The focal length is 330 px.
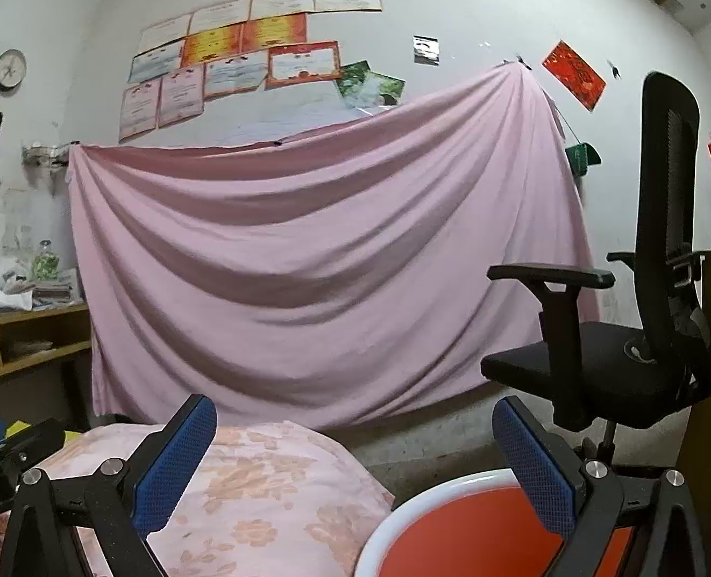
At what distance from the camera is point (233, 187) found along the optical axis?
0.987 m

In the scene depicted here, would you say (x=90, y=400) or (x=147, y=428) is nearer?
(x=147, y=428)

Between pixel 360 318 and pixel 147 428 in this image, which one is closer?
pixel 147 428

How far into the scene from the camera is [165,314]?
939 millimetres

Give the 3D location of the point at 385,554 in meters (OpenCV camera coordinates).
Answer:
(0.028, 0.228, 0.216)

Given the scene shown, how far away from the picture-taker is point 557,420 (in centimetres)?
44.7

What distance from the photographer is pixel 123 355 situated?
0.916m

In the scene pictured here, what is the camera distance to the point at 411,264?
103.2 centimetres

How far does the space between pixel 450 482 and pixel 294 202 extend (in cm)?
90.7

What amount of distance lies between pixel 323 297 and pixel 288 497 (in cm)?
77.7

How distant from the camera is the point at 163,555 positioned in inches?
6.07

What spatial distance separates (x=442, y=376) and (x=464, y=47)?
1.316 metres

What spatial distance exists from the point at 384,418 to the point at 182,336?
28.72 inches

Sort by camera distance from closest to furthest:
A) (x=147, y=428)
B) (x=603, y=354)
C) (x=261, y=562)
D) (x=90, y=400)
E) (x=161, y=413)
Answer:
1. (x=261, y=562)
2. (x=147, y=428)
3. (x=603, y=354)
4. (x=161, y=413)
5. (x=90, y=400)

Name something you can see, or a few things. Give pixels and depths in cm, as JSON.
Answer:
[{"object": "orange bin", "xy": [440, 561], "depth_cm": 24.7}]

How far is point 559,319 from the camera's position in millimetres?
439

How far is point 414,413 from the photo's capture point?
3.562 ft

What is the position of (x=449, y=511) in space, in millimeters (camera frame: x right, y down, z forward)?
(99, 231, 277)
